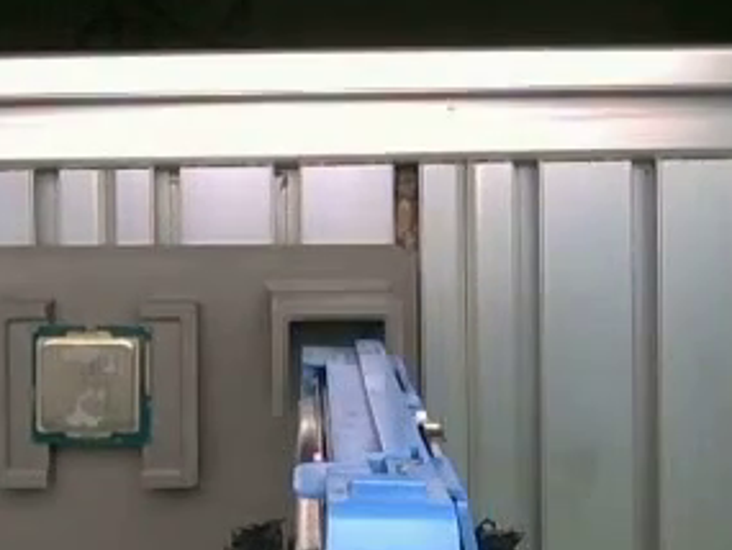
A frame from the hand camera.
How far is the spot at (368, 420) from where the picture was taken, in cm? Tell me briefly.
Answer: 19 centimetres from the camera.
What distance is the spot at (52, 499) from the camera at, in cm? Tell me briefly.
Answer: It's about 33 centimetres away.
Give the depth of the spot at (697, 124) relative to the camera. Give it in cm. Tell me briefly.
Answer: About 34 centimetres from the camera.
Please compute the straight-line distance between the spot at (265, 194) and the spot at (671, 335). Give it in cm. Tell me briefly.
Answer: It comes to 14 centimetres.
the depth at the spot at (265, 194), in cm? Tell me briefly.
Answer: It's about 33 centimetres away.
